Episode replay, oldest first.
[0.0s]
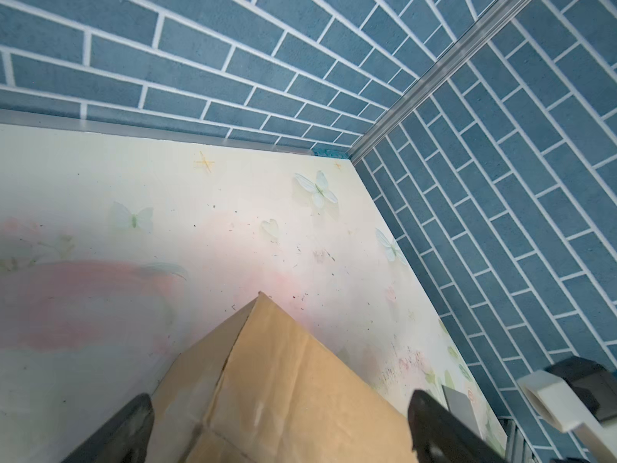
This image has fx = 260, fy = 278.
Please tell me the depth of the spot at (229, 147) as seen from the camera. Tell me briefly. About 44.5 cm.
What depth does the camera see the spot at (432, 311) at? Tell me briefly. Depth: 65.0 cm.
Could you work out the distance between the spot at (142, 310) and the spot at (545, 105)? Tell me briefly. Somewhere around 75.5 cm.
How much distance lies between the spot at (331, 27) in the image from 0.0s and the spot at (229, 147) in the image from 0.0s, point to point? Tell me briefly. I get 22.3 cm.
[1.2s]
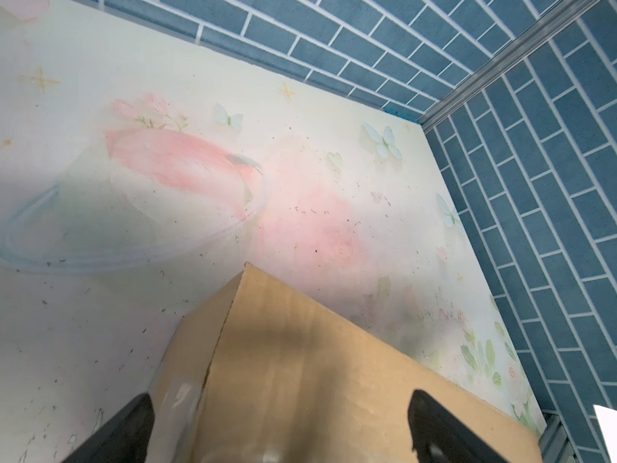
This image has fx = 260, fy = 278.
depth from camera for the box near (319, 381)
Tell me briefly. Roughly 10.6 cm.
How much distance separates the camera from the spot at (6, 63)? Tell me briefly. Looks like 22.7 cm.
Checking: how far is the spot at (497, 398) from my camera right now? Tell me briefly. 50.7 cm from the camera.
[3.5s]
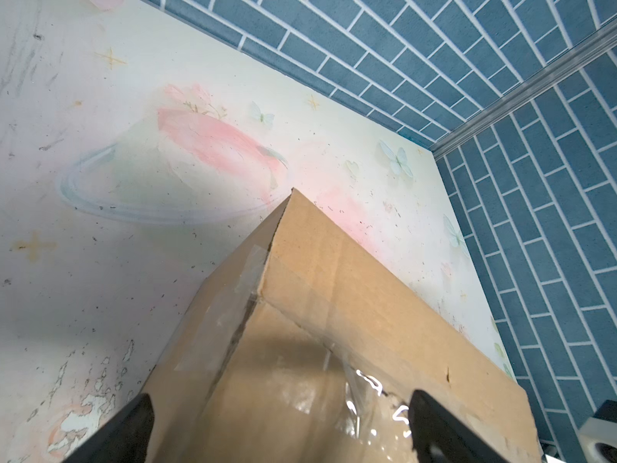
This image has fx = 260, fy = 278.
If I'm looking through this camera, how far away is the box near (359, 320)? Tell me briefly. The camera is 12.9 cm from the box near (359, 320).
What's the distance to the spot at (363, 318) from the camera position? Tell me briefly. I'd estimate 13.1 cm.
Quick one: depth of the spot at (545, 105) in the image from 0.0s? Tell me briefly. Looks like 57.2 cm.
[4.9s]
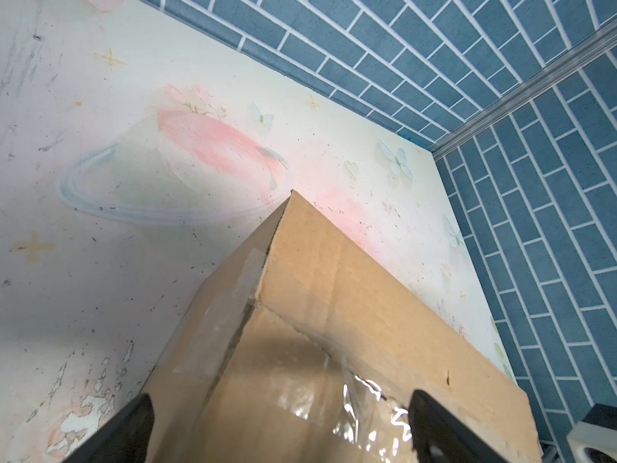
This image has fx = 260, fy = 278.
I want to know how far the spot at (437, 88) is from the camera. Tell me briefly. Maybe 67.0 cm.
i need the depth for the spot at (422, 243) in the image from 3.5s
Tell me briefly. I'd estimate 58.3 cm.
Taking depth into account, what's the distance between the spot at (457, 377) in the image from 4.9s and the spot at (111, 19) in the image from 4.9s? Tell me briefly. 48.7 cm or so.
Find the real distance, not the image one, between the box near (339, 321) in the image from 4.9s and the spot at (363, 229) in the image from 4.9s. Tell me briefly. They're about 35.5 cm apart.
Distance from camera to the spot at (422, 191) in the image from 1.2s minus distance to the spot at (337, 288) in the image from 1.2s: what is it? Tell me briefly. 27.0 cm behind.
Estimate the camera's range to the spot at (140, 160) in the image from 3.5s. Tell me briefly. It's about 26.4 cm away.
